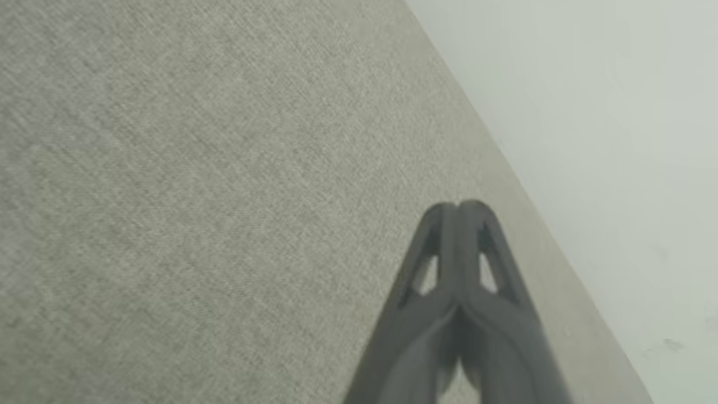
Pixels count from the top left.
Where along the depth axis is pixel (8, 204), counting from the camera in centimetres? 16.4cm
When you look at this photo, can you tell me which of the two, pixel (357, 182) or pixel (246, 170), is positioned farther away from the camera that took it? pixel (357, 182)
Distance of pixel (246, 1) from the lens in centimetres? 26.0cm
